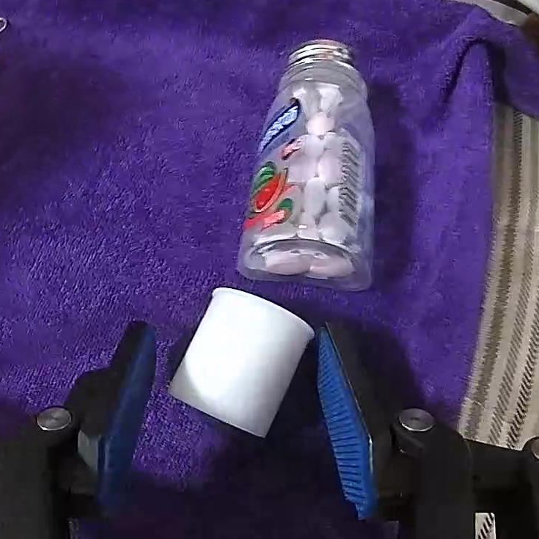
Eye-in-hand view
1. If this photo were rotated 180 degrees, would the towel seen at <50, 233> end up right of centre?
yes
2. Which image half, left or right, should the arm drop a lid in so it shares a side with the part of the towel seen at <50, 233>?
left
